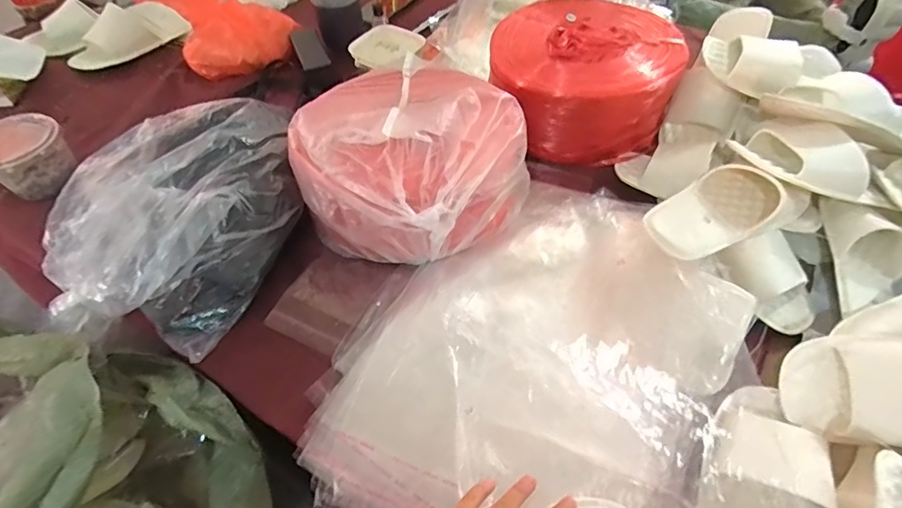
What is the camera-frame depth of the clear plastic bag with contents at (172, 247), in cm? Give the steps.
Edge pixels: (193, 104), (193, 363)
Actual span across the view ~ 32.1 cm
Apparent span = 363 - 104 = 259 px
Focal length ~ 480 px
Distance = focal length * actual span / apparent span = 480 * 32.1 / 259 = 59.5 cm
